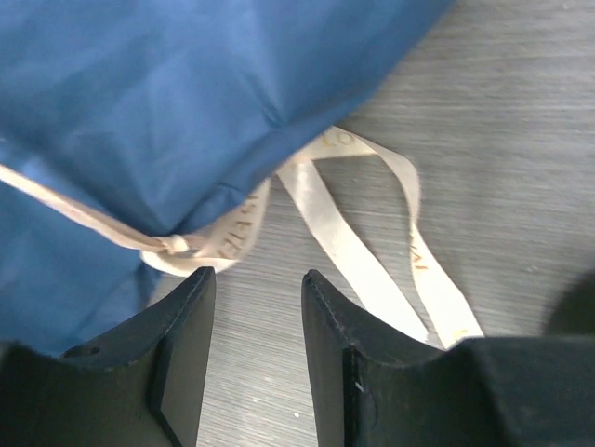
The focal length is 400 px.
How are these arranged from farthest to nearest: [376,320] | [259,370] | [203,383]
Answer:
[259,370], [203,383], [376,320]

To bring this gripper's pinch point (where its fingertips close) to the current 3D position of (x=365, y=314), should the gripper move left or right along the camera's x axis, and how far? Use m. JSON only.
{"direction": "right", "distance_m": 0.032}

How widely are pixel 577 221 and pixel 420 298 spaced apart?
0.309 ft

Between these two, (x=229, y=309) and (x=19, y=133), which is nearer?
(x=19, y=133)

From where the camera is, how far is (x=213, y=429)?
0.327 metres

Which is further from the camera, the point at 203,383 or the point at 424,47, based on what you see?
the point at 424,47

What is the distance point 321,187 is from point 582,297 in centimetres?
15.7

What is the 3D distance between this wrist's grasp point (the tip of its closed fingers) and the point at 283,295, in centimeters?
14.5

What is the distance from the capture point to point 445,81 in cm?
23.9

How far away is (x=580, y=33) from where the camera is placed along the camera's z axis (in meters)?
0.219

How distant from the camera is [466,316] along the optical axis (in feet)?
0.836

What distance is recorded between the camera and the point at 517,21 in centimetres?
22.5

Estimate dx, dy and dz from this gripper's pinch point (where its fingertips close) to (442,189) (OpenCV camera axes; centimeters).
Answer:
(10.2, -4.0, 10.0)

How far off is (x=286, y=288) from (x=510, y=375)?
0.258m

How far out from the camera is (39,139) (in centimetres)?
13.6

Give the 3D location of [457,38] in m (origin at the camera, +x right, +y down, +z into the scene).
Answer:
(0.089, -0.103, 0.233)

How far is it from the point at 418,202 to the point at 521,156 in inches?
2.32

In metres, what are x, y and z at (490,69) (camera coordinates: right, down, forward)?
(0.106, -0.085, 0.232)

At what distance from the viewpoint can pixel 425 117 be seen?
24.4cm

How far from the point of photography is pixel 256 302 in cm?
29.7

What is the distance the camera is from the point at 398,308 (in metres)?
0.266

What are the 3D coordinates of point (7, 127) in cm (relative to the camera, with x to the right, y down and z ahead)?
(-10.1, -3.4, 13.1)

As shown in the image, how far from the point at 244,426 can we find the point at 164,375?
278 mm

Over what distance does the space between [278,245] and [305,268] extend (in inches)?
0.98

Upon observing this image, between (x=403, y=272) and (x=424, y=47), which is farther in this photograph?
(x=403, y=272)

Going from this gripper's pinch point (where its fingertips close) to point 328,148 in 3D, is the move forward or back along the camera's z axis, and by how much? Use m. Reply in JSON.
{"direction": "forward", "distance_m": 0.115}

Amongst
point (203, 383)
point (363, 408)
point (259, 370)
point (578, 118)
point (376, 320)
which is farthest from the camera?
point (259, 370)
